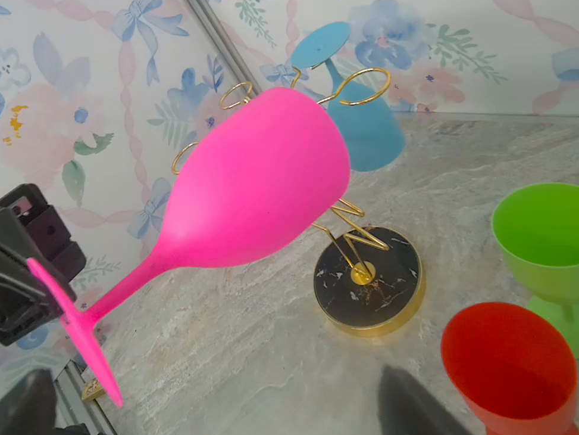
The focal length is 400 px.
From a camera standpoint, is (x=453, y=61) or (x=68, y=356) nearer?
(x=453, y=61)

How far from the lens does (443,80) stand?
28.34 inches

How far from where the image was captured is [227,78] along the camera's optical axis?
0.978m

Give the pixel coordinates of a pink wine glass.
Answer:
[256, 182]

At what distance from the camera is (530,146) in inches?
25.21

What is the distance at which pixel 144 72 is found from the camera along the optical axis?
0.804 m

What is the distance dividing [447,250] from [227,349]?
0.357 meters

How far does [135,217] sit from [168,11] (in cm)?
44.2

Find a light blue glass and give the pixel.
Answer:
(361, 133)

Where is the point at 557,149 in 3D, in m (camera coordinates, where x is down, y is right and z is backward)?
(-0.094, 0.359, -0.620)

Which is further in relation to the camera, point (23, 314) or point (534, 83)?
point (534, 83)

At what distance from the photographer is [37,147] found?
0.667 m

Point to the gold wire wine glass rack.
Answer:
(367,294)

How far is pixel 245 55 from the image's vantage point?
945 mm

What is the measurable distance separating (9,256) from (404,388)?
20.0 cm

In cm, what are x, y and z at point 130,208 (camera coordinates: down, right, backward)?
(-1.8, -35.7, -84.8)

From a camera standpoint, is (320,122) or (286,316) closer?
(320,122)

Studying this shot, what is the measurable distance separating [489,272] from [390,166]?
0.235 m

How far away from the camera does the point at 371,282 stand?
1.983 ft

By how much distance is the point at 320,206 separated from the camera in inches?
9.23
